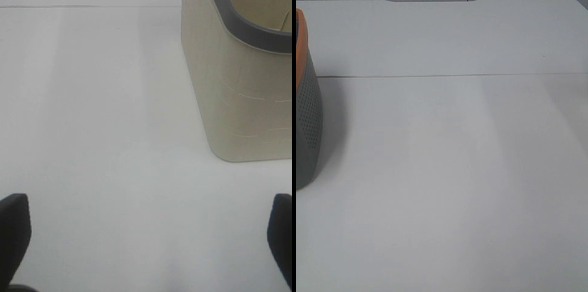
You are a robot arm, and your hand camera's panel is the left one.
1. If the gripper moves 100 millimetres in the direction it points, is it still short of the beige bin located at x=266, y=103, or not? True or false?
true
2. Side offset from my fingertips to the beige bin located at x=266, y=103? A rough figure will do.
right 126 millimetres
